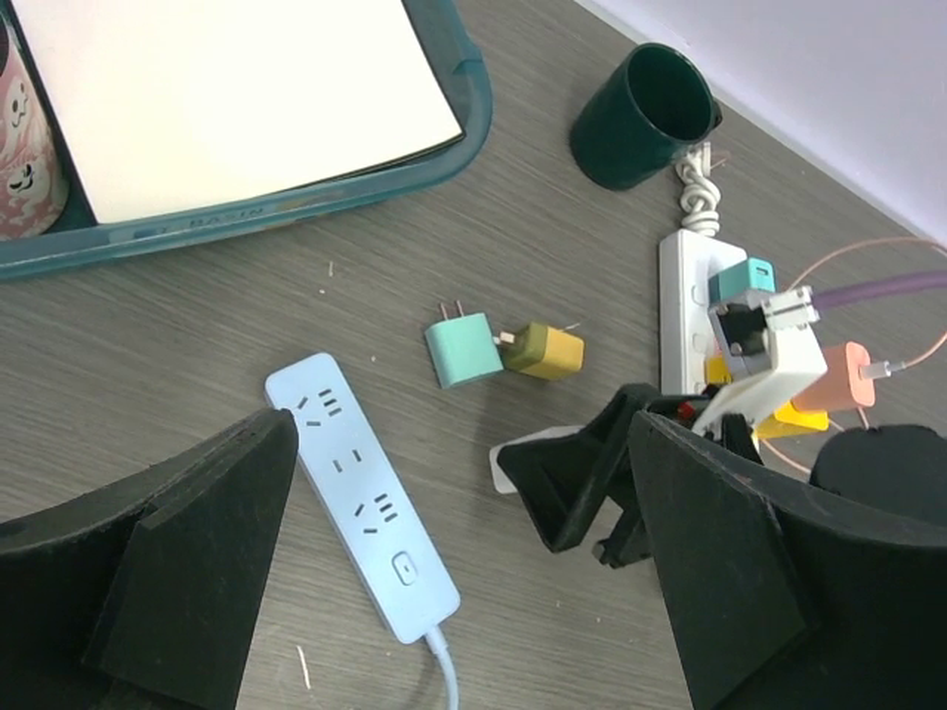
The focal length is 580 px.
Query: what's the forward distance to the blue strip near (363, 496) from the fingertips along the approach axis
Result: about 7 cm
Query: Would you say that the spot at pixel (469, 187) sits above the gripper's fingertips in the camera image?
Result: yes
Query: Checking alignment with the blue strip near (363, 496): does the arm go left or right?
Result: left
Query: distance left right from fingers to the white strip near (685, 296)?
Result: right: 18 cm
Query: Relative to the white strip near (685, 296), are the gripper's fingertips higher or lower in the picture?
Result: lower
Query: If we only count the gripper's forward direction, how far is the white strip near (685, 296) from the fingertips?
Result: about 26 cm
